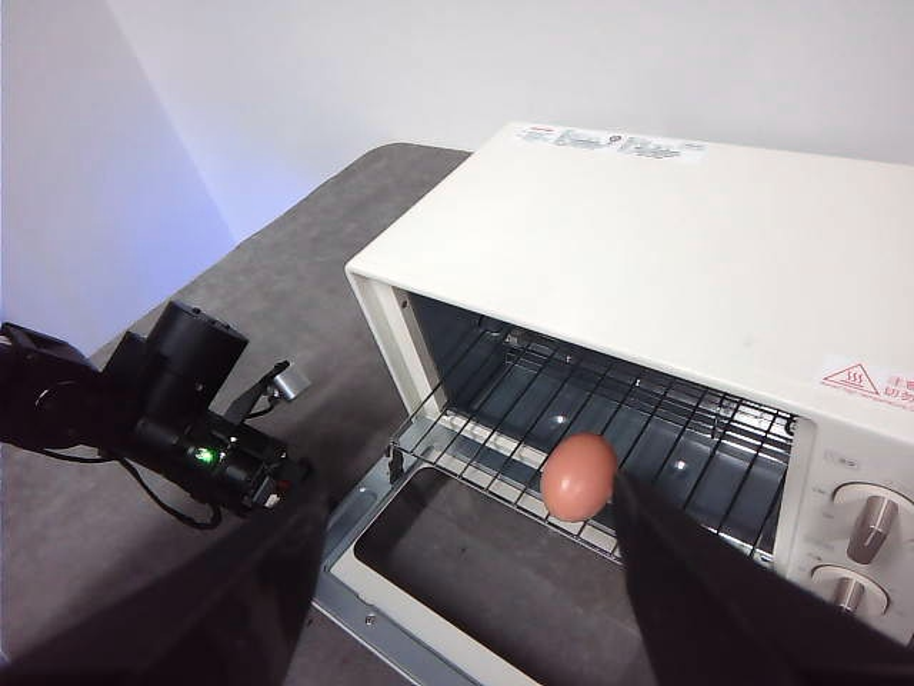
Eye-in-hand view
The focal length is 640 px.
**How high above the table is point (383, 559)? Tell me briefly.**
It's 0 mm up.

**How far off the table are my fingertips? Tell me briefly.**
The tips are 333 mm up.

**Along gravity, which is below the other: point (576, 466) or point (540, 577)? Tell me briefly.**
Point (540, 577) is lower.

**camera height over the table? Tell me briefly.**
The camera is at 436 mm.

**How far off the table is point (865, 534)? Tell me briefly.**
It's 159 mm up.

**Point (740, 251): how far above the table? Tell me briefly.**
Its height is 205 mm.

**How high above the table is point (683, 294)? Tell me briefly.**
Its height is 204 mm.

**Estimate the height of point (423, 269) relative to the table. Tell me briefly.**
It's 204 mm up.

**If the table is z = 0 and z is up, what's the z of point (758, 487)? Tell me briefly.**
It's 20 mm up.

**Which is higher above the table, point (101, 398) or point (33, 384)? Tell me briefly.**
Point (33, 384) is higher.

